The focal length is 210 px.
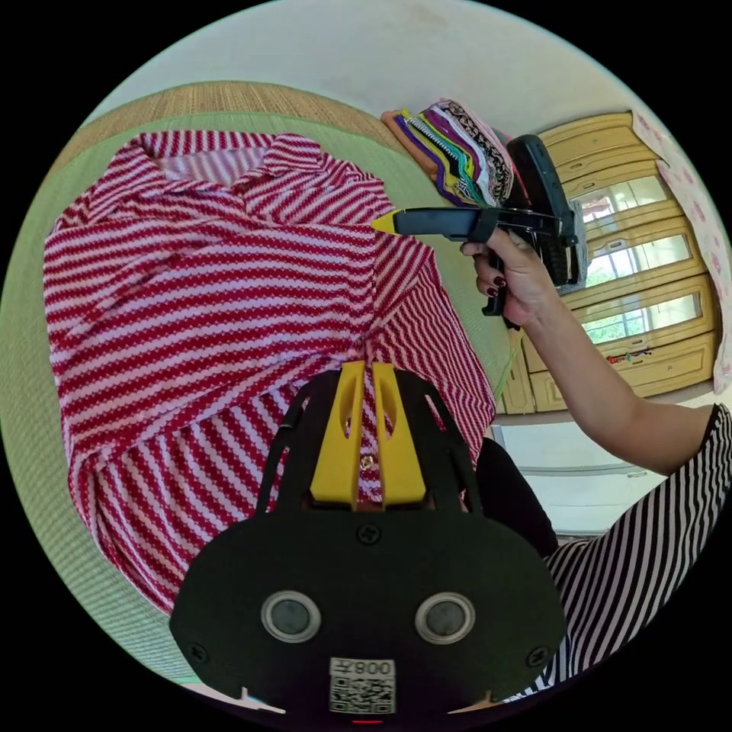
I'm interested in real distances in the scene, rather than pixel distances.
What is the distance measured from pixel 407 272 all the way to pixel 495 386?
0.346m

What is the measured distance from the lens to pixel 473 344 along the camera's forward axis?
1.420 ft

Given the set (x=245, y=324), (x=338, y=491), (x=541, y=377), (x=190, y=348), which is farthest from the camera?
(x=541, y=377)

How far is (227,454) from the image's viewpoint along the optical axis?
0.148m

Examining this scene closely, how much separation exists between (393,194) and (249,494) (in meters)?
0.567

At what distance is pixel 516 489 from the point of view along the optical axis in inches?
13.36

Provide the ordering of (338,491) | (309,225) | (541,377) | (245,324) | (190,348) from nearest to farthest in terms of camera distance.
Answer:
(338,491) < (190,348) < (245,324) < (309,225) < (541,377)

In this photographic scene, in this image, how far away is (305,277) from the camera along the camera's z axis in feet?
0.673

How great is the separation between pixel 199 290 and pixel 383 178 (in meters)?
0.470

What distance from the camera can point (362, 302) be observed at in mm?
249

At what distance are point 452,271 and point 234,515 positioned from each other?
1.852 feet

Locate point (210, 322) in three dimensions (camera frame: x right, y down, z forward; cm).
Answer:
(-13.4, -4.2, 14.8)

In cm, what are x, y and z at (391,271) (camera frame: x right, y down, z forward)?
(3.0, -15.2, 30.3)

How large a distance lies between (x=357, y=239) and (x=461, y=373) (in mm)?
282

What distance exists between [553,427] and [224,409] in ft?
6.848

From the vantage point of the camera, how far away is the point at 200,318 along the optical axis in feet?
0.465

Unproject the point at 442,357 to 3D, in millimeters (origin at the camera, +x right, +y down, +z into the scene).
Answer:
(117, -23, 340)

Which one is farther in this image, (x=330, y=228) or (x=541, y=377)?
(x=541, y=377)

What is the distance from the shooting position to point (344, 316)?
0.227 metres

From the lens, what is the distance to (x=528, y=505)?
1.022 feet

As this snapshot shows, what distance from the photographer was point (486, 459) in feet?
1.295

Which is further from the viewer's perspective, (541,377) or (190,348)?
(541,377)

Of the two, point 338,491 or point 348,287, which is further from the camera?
point 348,287
